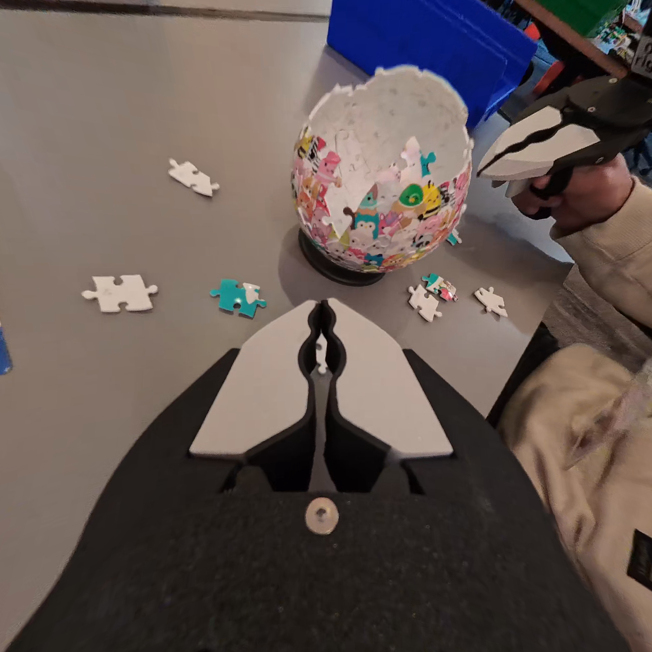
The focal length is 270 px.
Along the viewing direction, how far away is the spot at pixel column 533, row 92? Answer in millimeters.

About 2917mm.

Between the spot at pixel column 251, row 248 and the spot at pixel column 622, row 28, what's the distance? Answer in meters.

About 2.892m.

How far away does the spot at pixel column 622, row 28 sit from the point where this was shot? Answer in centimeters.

About 164.2cm.

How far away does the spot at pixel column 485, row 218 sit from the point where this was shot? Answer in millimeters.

About 361mm.

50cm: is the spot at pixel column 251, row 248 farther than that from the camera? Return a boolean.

False

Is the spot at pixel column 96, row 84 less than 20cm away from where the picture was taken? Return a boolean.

False

